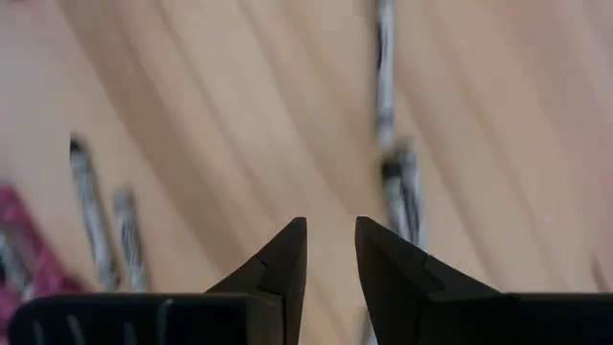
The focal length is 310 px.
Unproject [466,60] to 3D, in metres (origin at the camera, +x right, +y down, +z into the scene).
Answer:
(0.084, -0.059, 0.159)

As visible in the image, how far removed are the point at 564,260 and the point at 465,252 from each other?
0.171ft

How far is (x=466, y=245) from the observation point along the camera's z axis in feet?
0.554

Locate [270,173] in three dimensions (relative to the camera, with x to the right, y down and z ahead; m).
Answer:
(-0.018, -0.001, 0.174)

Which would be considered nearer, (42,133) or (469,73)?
(469,73)

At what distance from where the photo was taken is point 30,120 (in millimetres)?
183

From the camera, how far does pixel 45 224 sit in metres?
0.189

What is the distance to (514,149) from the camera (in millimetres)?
162

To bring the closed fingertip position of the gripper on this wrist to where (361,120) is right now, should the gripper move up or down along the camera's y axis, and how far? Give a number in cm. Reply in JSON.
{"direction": "up", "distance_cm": 4.8}

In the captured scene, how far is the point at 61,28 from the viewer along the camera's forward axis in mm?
176

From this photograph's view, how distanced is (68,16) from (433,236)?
0.239 metres

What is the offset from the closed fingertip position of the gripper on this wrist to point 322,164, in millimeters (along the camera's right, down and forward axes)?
(0, -24, 62)

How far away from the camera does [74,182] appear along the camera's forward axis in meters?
0.185

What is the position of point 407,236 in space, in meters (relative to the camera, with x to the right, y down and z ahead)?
(0.055, 0.033, 0.166)

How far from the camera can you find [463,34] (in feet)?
0.519

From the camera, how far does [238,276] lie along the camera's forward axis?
0.211 ft

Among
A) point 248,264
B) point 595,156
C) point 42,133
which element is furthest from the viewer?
point 42,133

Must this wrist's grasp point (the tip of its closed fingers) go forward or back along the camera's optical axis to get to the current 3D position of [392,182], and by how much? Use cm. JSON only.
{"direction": "forward", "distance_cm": 5.6}

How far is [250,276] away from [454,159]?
5.48 inches

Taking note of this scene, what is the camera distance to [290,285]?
0.208ft

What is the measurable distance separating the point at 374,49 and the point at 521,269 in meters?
0.143

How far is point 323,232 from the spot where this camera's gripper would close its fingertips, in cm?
6.7

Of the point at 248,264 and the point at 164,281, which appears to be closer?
the point at 248,264

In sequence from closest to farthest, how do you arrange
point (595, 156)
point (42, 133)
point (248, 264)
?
point (248, 264), point (595, 156), point (42, 133)

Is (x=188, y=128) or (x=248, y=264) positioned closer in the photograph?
(x=248, y=264)

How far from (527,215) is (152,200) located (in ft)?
0.684

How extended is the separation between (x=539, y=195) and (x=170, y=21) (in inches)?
8.69
